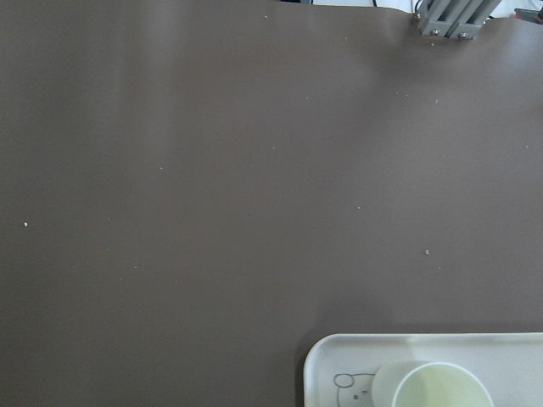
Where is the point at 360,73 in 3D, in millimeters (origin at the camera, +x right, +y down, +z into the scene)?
(99, -149, 442)

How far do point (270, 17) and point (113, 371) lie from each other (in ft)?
1.32

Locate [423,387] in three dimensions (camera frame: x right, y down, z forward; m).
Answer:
(0.141, 0.168, 0.365)

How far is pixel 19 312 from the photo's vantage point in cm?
35.9

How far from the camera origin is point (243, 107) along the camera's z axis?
0.42 metres

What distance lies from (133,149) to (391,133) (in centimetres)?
27.2

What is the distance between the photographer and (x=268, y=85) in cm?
43.1

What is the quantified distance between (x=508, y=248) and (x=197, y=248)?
0.32m

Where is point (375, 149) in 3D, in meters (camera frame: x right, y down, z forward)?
(0.110, -0.060, 0.421)

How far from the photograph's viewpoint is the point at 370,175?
16.27 inches

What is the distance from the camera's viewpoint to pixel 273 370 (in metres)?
0.36

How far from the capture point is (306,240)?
39.3 centimetres

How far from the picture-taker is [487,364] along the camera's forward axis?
0.37m

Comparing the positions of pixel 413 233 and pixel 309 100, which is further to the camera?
pixel 309 100

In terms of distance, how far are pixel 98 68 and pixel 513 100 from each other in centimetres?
46.2

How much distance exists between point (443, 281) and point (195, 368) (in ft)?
0.83

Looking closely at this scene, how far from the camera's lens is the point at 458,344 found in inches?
14.81

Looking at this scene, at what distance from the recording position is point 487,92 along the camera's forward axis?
0.45 meters

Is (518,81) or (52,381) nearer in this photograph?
(52,381)

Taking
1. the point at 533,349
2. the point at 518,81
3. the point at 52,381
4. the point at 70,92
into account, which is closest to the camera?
the point at 52,381

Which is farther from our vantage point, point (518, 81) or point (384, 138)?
point (518, 81)

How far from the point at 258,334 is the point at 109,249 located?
16.3cm

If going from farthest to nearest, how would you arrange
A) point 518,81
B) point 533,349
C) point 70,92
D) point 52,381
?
point 518,81
point 70,92
point 533,349
point 52,381
